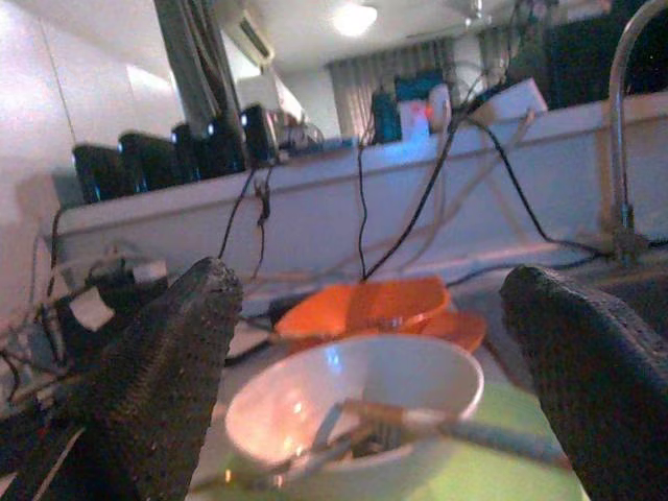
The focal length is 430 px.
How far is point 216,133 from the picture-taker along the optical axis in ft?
2.25

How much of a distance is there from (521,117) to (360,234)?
10.84 inches

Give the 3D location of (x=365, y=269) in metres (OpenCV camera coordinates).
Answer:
(0.045, 0.028, 0.642)

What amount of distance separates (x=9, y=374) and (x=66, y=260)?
0.650ft

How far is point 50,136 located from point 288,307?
20.50 inches

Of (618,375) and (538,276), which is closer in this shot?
(618,375)

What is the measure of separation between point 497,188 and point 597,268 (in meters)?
0.18

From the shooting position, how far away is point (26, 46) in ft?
2.33

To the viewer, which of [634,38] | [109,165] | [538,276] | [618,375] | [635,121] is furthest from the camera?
[109,165]

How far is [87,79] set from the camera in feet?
2.79

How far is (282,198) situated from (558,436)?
586 millimetres

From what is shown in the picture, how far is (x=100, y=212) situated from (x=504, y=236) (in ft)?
2.06

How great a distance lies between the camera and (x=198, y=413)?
0.250ft

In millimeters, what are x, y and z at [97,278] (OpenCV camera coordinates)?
(-356, 39, 624)

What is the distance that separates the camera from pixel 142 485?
0.198 feet

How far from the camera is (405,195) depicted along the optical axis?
0.62 m

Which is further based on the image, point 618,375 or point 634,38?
point 634,38

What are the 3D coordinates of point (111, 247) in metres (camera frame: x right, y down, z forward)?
(-0.370, -0.006, 0.687)

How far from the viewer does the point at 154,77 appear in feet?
3.71

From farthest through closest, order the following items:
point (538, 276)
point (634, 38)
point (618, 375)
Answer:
point (634, 38), point (538, 276), point (618, 375)

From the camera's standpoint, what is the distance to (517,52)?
0.78m

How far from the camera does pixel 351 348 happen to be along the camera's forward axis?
33.6 cm

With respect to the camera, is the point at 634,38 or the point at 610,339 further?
the point at 634,38
